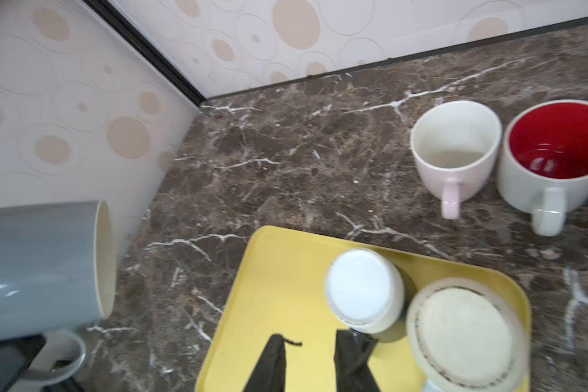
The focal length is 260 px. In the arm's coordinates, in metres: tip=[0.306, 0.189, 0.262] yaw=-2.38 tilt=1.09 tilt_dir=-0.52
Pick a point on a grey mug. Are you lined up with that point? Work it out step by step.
Grey mug: at (20, 265)
Where the gripper would land if lowered straight down: (415, 357)
Gap right in the picture ≈ -0.170 m
Gap up in the picture ≈ 0.042 m
Picture right, in the arm's axes = (cos(yaw), sin(yaw)) = (cos(-2.38), sin(-2.38)) = (-0.724, -0.690)
Picture up, in the arm's axes = (-sin(yaw), cos(yaw)) = (0.690, -0.724)
Move = gap right * picture right + gap up * picture up = -0.170 * (-0.724, -0.690) + 0.042 * (0.690, -0.724) = (0.152, 0.087) m
New position = tip + move = (0.306, 0.189) + (0.152, 0.087) = (0.458, 0.276) m
Distance to move = sqrt(0.152^2 + 0.087^2) = 0.175 m
Lined up (within 0.02 m)? 0.175 >= 0.02, so no
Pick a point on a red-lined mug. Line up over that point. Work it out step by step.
Red-lined mug: at (563, 155)
Where the gripper would land if lowered straight down: (415, 357)
Gap right in the picture ≈ 0.199 m
Gap up in the picture ≈ 0.179 m
Picture right, in the arm's axes = (cos(yaw), sin(yaw)) = (cos(-2.38), sin(-2.38)) = (-0.724, -0.690)
Picture up, in the arm's axes = (-sin(yaw), cos(yaw)) = (0.690, -0.724)
Move = gap right * picture right + gap up * picture up = 0.199 * (-0.724, -0.690) + 0.179 * (0.690, -0.724) = (-0.021, -0.267) m
New position = tip + move = (0.306, 0.189) + (-0.021, -0.267) = (0.285, -0.078) m
Distance to move = sqrt((-0.021)^2 + (-0.267)^2) = 0.268 m
Lined up before the move (within 0.02 m)? 0.268 >= 0.02, so no
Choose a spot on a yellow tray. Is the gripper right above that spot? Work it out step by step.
Yellow tray: at (293, 274)
Where the gripper would land if lowered straight down: (415, 357)
Gap right in the picture ≈ -0.157 m
Gap up in the picture ≈ 0.107 m
Picture right, in the arm's axes = (cos(yaw), sin(yaw)) = (cos(-2.38), sin(-2.38)) = (-0.724, -0.690)
Picture up, in the arm's axes = (-sin(yaw), cos(yaw)) = (0.690, -0.724)
Move = gap right * picture right + gap up * picture up = -0.157 * (-0.724, -0.690) + 0.107 * (0.690, -0.724) = (0.187, 0.031) m
New position = tip + move = (0.306, 0.189) + (0.187, 0.031) = (0.493, 0.220) m
Distance to move = sqrt(0.187^2 + 0.031^2) = 0.190 m
Lined up (within 0.02 m)? 0.190 >= 0.02, so no
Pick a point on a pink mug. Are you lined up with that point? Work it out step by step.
Pink mug: at (456, 151)
Where the gripper would land if lowered straight down: (415, 357)
Gap right in the picture ≈ 0.098 m
Gap up in the picture ≈ 0.202 m
Picture right, in the arm's axes = (cos(yaw), sin(yaw)) = (cos(-2.38), sin(-2.38)) = (-0.724, -0.690)
Picture up, in the arm's axes = (-sin(yaw), cos(yaw)) = (0.690, -0.724)
Move = gap right * picture right + gap up * picture up = 0.098 * (-0.724, -0.690) + 0.202 * (0.690, -0.724) = (0.068, -0.214) m
New position = tip + move = (0.306, 0.189) + (0.068, -0.214) = (0.374, -0.025) m
Distance to move = sqrt(0.068^2 + (-0.214)^2) = 0.225 m
Lined up (within 0.02 m)? 0.225 >= 0.02, so no
